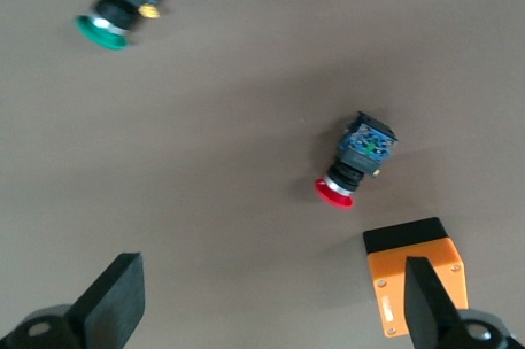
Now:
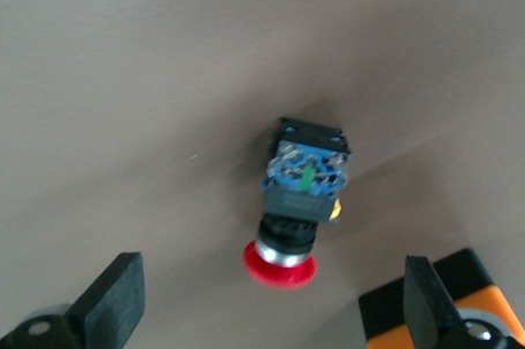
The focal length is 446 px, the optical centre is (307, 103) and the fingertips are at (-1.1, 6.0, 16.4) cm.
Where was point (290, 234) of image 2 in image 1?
[349, 177]
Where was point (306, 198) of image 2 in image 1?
[365, 159]
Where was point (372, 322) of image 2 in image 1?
[372, 244]
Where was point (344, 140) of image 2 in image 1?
[392, 133]
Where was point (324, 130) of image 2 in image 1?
[382, 125]
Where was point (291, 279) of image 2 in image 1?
[341, 202]
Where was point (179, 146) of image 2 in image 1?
[291, 107]
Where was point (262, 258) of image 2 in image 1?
[327, 186]
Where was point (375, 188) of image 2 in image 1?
[396, 166]
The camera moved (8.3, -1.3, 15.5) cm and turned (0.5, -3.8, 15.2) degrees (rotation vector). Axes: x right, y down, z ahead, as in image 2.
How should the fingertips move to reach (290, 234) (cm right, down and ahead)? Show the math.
In image 1: (349, 177)
Lens distortion: small
Without the rotation = (349, 177) rotated by (-0.5, 3.8, -15.2) degrees = (398, 164)
Disparity in x = 398 − 290 = 108 px
Pixels from centre = 398 − 307 = 91 px
Depth = (focal length × move right − pixels from centre × move ahead) / disparity = (446 × 8.3 − 91 × 15.5) / 108 = (3701.8 − 1410.5) / 108 = 2291.3 / 108 = 21.2 cm
Right of the camera = (x − centre x) × depth / focal length = (290 − 307) × 21.2 / 446 = -0.8 cm
Down from the camera = (y − centre y) × depth / focal length = (234 − 103) × 21.2 / 446 = 6.2 cm
From the fingertips = (right, down, depth) − fingertips = (-0.8, 6.2, 21.2) − (-1.1, 6.0, 16.4) = (0.3, 0.2, 4.8) cm
Would the fingertips close on that exact spot? no
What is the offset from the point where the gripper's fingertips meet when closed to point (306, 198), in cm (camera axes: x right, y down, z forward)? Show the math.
In image 1: (365, 159)
Lens distortion: small
Without the rotation = (365, 159) rotated by (-0.5, 3.8, -15.2) degrees = (409, 142)
Disparity in x = 409 − 306 = 103 px
Pixels from centre = 409 − 307 = 102 px
Depth = (focal length × move right − pixels from centre × move ahead) / disparity = (446 × 8.3 − 102 × 15.5) / 103 = (3701.8 − 1581) / 103 = 2120.8 / 103 = 20.6 cm
Right of the camera = (x − centre x) × depth / focal length = (306 − 307) × 20.6 / 446 = 0.0 cm
Down from the camera = (y − centre y) × depth / focal length = (198 − 103) × 20.6 / 446 = 4.4 cm
From the fingertips = (right, down, depth) − fingertips = (0.0, 4.4, 20.6) − (-1.1, 6.0, 16.4) = (1.1, -1.6, 4.2) cm
Would the fingertips close on that exact spot? no
